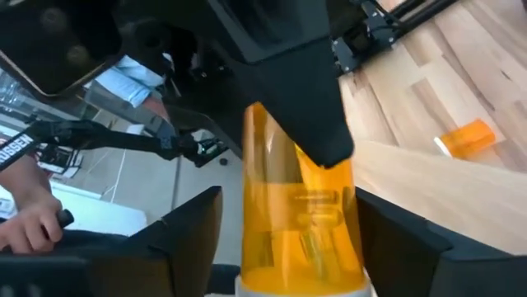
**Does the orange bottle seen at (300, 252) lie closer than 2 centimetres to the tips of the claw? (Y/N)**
N.

